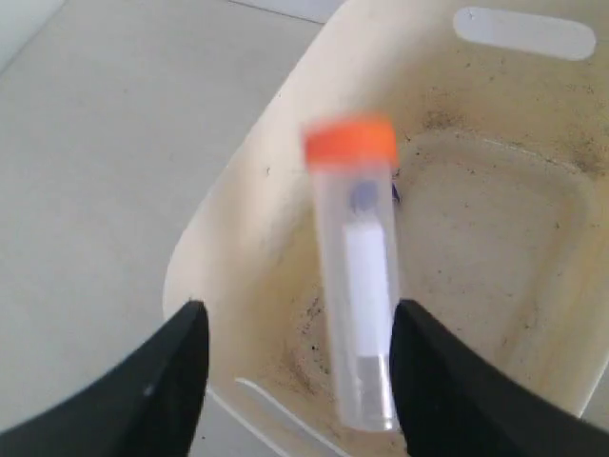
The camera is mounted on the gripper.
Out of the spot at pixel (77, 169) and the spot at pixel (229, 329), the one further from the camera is the spot at pixel (77, 169).
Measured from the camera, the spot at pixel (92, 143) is 53 cm away.
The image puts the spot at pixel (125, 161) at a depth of 49 cm.
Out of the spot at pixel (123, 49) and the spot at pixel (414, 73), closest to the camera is the spot at pixel (414, 73).
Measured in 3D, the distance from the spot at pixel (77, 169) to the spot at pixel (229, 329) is 34 cm.
